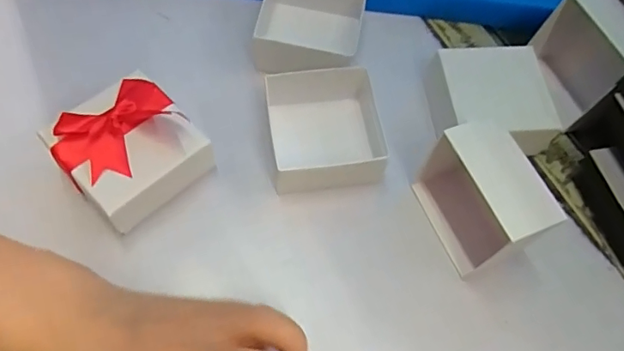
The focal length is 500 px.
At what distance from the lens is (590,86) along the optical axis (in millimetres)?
369

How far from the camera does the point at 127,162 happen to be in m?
0.278

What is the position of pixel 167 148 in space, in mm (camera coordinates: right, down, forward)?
(-82, -15, 283)

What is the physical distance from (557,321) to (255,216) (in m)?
0.186

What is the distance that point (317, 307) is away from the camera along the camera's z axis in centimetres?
28.5

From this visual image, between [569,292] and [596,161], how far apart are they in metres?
0.082

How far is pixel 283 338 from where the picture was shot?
9.02 inches

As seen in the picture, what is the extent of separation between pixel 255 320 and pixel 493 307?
0.143m

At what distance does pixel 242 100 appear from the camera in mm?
347

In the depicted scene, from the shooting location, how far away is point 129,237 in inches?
11.43

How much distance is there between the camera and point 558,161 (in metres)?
0.339

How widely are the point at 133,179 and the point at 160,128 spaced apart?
0.119 feet

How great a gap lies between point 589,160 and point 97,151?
296 mm

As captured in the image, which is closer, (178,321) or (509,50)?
(178,321)

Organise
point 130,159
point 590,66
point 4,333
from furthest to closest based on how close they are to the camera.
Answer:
1. point 590,66
2. point 130,159
3. point 4,333

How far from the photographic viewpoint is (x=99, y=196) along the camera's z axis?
0.876 feet

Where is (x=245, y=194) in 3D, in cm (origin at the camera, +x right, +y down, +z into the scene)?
(-4.1, 1.2, 31.0)

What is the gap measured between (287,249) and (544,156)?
18.6 centimetres

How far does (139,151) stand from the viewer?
281 mm

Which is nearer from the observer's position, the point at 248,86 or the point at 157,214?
the point at 157,214

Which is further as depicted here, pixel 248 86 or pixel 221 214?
pixel 248 86

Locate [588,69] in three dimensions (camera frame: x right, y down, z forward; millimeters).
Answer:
(200, -77, 361)

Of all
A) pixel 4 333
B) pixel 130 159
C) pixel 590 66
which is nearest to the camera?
pixel 4 333
